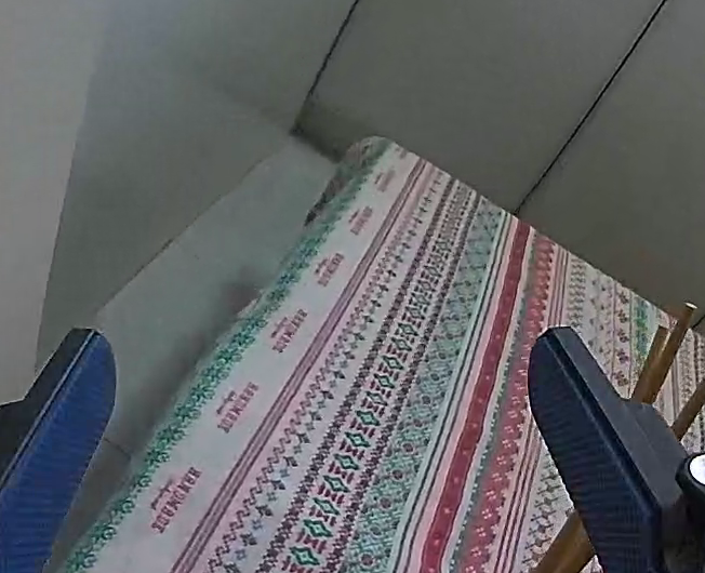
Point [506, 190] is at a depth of 108 centimeters.
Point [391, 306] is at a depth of 48 centimeters.
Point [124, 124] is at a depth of 52 centimeters.
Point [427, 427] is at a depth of 42 centimeters.
